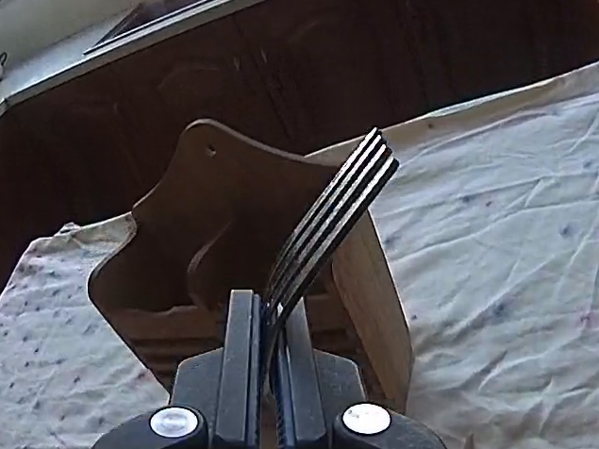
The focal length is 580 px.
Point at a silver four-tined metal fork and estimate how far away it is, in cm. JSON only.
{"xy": [337, 212], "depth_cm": 11.3}
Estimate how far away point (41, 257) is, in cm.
67.2
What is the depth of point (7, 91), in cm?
161.0
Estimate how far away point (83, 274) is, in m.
0.60
